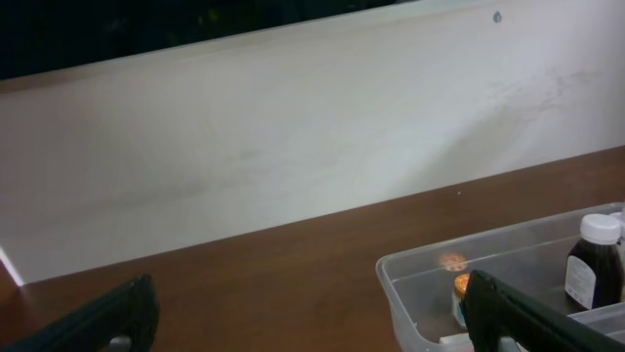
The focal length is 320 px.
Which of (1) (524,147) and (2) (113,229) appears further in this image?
(1) (524,147)

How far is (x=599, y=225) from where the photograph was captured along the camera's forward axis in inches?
12.86

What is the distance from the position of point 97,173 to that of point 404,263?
57.0 cm

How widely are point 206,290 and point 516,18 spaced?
759 millimetres

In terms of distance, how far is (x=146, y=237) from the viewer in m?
0.647

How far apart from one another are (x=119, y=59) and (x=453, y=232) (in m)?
0.647

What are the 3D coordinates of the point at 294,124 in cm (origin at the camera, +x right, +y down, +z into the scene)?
(-3.7, -10.1, 61.7)

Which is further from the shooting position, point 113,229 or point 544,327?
point 113,229

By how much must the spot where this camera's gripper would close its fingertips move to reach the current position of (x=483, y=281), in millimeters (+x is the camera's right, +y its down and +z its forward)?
(47, -5, -10)

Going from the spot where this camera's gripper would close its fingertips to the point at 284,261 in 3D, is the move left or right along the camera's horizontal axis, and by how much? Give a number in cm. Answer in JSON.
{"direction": "left", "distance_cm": 5.1}

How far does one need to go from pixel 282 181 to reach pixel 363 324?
330 mm

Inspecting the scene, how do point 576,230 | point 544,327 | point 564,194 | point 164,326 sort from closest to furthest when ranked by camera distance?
point 544,327, point 576,230, point 164,326, point 564,194

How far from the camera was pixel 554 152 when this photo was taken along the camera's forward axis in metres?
0.722

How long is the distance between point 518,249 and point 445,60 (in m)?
0.394

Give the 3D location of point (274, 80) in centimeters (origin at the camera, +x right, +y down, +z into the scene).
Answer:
(-7.2, -17.7, 58.4)

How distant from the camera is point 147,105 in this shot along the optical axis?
1.856ft

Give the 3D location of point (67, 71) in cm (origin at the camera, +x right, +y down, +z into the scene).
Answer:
(-41.7, -17.8, 53.2)

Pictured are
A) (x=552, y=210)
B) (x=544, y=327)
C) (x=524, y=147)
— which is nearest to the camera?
(x=544, y=327)

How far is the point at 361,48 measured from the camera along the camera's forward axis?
587 millimetres

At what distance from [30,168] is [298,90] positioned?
509mm

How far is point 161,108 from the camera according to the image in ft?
1.872

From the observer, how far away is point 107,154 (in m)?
0.582

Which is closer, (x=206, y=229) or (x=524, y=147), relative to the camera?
(x=206, y=229)

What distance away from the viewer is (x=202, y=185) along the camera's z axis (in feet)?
2.062

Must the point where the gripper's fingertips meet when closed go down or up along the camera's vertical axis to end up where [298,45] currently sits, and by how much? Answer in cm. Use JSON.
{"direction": "up", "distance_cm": 26.9}

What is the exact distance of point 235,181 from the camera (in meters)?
0.637

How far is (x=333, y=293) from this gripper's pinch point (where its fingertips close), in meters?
0.398
